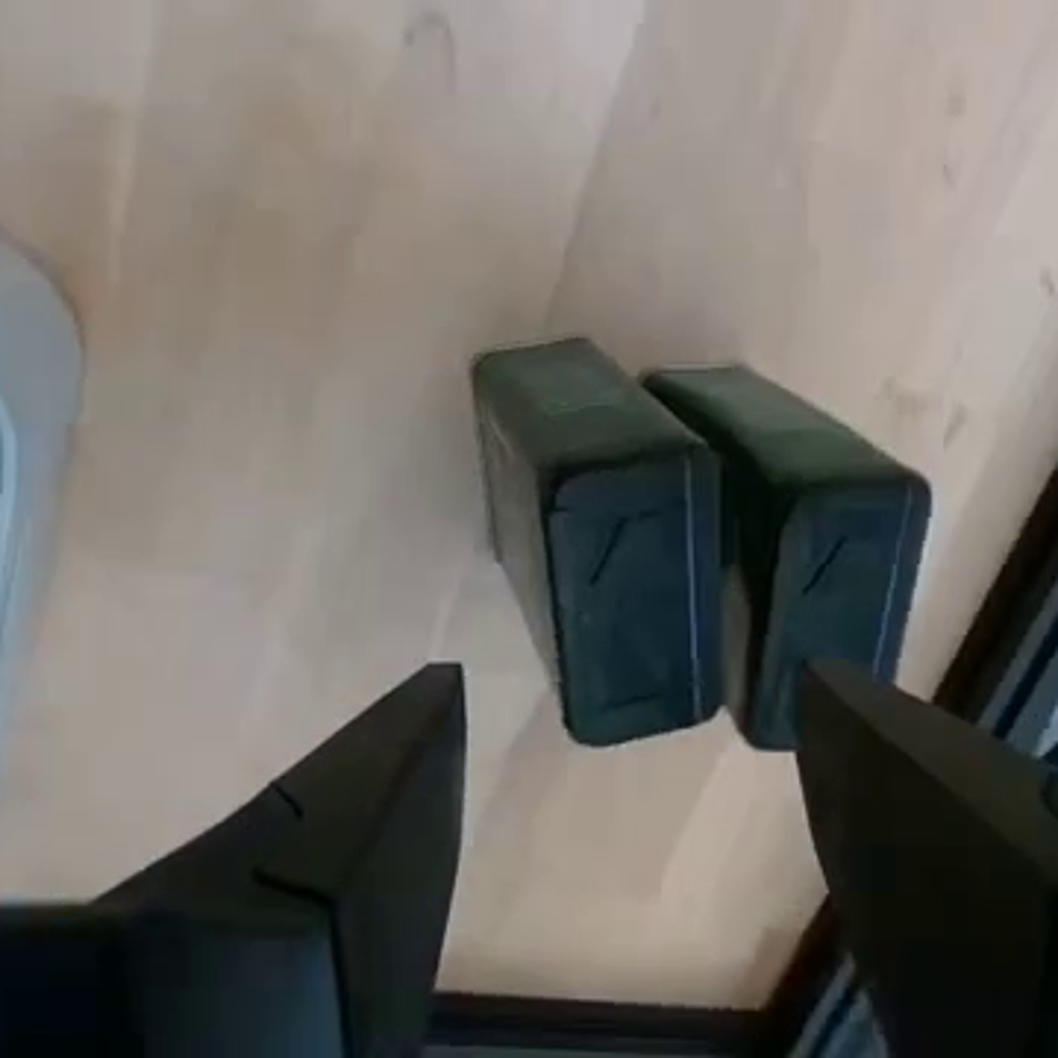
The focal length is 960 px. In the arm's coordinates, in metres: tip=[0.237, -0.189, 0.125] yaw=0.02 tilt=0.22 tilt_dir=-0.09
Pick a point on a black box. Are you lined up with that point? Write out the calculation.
Black box: at (595, 465)
Spot straight below the gripper: (505, 498)
Error right in the picture ≈ 0.013 m
Error up in the picture ≈ 0.009 m
Picture right, in the arm's axes = (cos(yaw), sin(yaw)) = (cos(0.02), sin(0.02)) = (1.000, 0.020)
Picture up, in the arm's axes = (-sin(yaw), cos(yaw)) = (-0.020, 1.000)
Move = error right · picture right + error up · picture up = 0.013 · (1.000, 0.020) + 0.009 · (-0.020, 1.000) = (0.013, 0.009) m
Goal = tip + move = (0.237, -0.189) + (0.013, 0.009) = (0.250, -0.180) m
Distance to move = √(0.013² + 0.009²) = 0.016 m
Lined up (within 0.02 m)? 0.016 < 0.02, so yes
